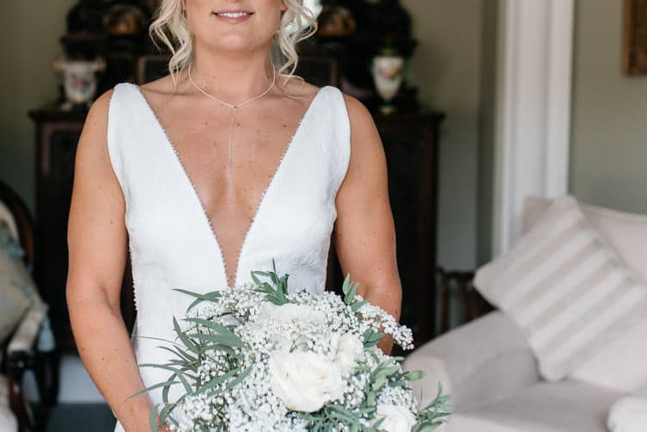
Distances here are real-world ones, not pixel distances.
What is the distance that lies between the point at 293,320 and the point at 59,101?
3.50 meters

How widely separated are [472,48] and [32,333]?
2426 mm

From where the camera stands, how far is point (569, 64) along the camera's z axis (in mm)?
4587

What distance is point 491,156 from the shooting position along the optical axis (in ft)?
15.9

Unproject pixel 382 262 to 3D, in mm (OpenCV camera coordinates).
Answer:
(96, 76, 1908)

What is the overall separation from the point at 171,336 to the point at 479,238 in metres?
3.49

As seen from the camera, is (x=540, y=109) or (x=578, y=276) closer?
(x=578, y=276)

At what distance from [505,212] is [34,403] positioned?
2140 millimetres

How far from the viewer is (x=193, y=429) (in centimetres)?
158

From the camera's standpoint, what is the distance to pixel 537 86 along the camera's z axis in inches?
181

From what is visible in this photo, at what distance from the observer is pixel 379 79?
15.7 ft

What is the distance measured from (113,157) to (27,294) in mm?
2289

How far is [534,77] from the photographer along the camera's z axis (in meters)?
4.60

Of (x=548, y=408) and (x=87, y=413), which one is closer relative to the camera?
(x=548, y=408)

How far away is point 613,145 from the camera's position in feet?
15.4

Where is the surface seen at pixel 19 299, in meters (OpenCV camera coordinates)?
(-1.05, 0.29, 3.93)

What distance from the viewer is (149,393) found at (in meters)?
1.83

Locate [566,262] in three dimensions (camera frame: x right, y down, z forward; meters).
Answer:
(0.80, 0.15, 3.89)

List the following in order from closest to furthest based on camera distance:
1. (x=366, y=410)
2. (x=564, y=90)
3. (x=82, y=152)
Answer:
1. (x=366, y=410)
2. (x=82, y=152)
3. (x=564, y=90)

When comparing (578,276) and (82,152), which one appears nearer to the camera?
(82,152)

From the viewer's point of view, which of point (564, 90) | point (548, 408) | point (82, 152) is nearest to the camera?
point (82, 152)

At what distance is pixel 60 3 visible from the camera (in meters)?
5.01

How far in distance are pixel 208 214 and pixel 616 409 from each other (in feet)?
5.91
